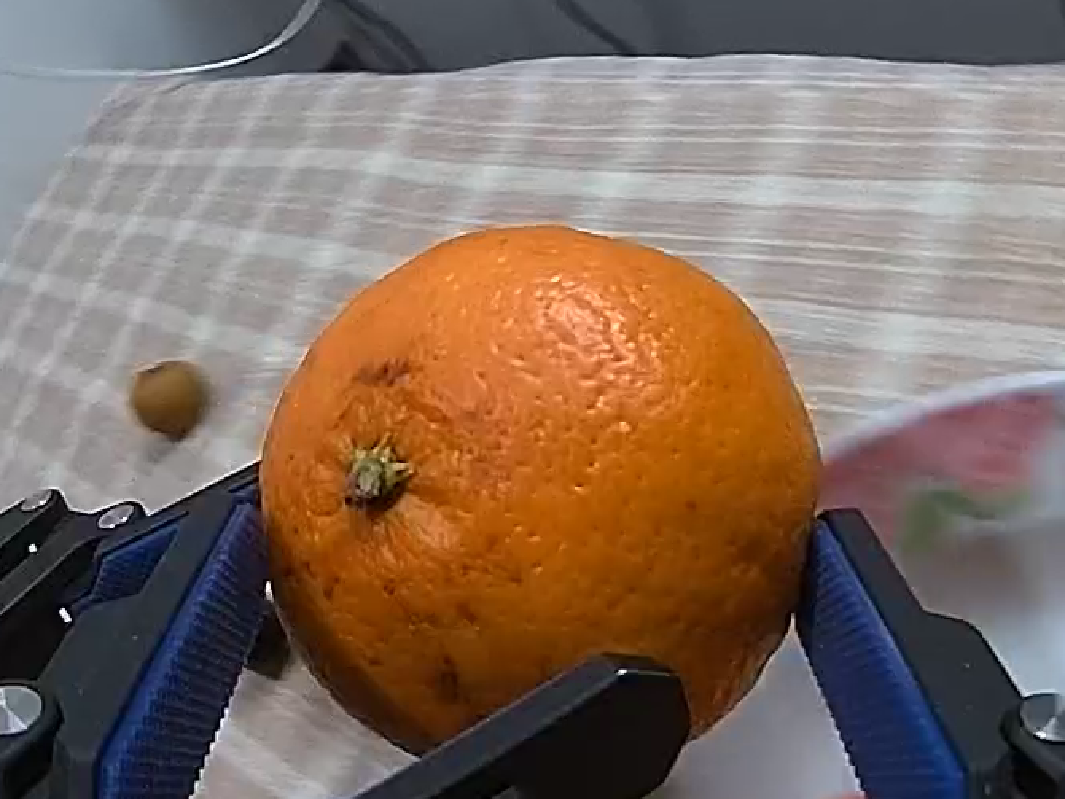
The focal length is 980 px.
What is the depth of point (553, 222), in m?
0.291
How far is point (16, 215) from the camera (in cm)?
49.8
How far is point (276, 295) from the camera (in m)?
0.338
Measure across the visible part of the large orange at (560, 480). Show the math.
Actual size ≈ 6.6 cm
Endpoints: (263, 503), (817, 462)
Size in the image = sqrt((817 - 263)^2 + (503 - 462)^2) = 556 px
